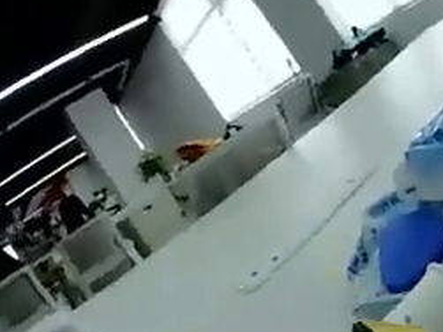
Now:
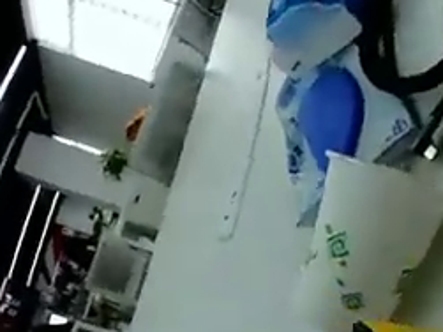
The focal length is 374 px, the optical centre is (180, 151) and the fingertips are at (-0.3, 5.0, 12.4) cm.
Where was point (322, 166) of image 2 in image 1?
[384, 280]
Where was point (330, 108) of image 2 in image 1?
[416, 240]
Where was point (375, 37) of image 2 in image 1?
out of view
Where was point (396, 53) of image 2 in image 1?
out of view
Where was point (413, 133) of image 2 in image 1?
out of view
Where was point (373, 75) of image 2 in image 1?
out of view
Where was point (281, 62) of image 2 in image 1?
[400, 179]
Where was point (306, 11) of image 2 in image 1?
out of view
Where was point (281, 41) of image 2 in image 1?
[414, 163]
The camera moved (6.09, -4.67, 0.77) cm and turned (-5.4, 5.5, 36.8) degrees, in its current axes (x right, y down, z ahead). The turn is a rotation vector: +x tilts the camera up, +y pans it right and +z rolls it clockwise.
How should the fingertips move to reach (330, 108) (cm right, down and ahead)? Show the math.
Same point in image 1: (416, 240)
Lens distortion: too large to triangulate
Estimated depth ≈ 29.8 cm
Right of the camera ≈ 12.8 cm
Down from the camera ≈ -3.7 cm
Offset = (right, down, depth) − fingertips = (12.8, -3.7, 29.8) − (-0.3, 5.0, 12.4) = (13.1, -8.7, 17.4) cm
Would closing now pinch that exact spot? no
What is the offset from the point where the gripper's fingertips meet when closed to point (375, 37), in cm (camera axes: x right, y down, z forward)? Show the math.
Same point in image 1: out of view, so can't triangulate
Estimated depth ≈ 27.0 cm
Right of the camera ≈ 16.2 cm
Down from the camera ≈ -9.5 cm
Offset = (right, down, depth) − fingertips = (16.2, -9.5, 27.0) − (-0.3, 5.0, 12.4) = (16.5, -14.5, 14.6) cm
Would closing now pinch that exact spot? no
